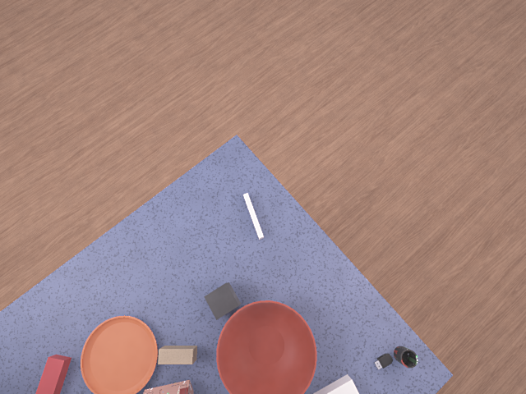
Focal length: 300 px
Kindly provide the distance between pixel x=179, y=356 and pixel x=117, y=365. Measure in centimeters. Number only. 14
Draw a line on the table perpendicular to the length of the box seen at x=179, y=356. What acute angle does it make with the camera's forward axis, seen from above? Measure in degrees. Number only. 0
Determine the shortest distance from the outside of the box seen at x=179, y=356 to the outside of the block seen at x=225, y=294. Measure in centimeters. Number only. 7
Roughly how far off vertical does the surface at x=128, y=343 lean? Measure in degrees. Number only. 90
